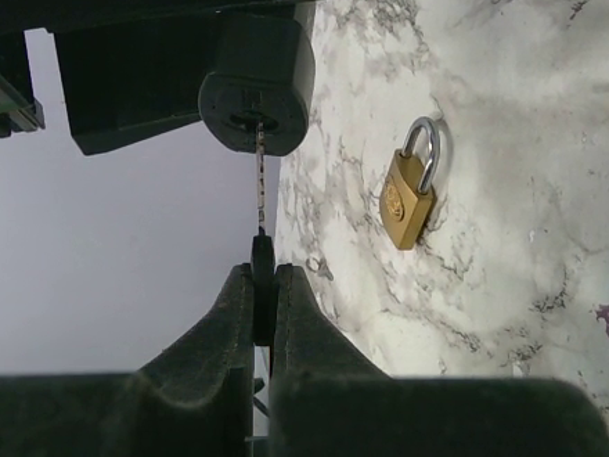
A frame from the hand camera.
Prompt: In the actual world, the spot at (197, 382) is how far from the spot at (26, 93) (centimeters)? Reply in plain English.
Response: The direct distance between the spot at (197, 382) and the spot at (26, 93) works out to 11.0cm.

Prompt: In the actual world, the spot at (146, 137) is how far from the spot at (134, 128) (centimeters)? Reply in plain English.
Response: The direct distance between the spot at (146, 137) and the spot at (134, 128) works out to 1.0cm.

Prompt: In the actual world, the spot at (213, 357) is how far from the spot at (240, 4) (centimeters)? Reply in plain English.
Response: The direct distance between the spot at (213, 357) and the spot at (240, 4) works out to 7.9cm.

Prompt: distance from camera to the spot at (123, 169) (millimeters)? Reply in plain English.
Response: In camera coordinates, the spot at (123, 169) has a depth of 652mm.

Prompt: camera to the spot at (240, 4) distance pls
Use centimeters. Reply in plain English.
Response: Seen from the camera, the spot at (240, 4) lies at a depth of 12.0cm.

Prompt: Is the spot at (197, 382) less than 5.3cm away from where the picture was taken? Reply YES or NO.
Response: NO

